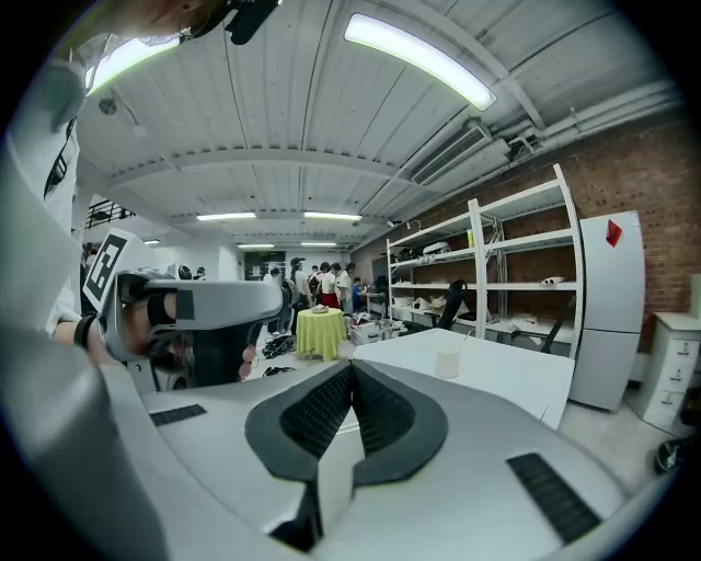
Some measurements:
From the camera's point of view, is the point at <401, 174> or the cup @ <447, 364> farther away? The point at <401, 174>
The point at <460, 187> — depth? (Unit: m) 2.18 m
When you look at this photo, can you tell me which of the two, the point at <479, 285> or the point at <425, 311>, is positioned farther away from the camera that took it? The point at <425, 311>
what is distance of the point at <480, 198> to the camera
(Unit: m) 2.01 m
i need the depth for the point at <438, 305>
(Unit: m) 2.17 m
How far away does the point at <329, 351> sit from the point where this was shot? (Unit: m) 1.97 m
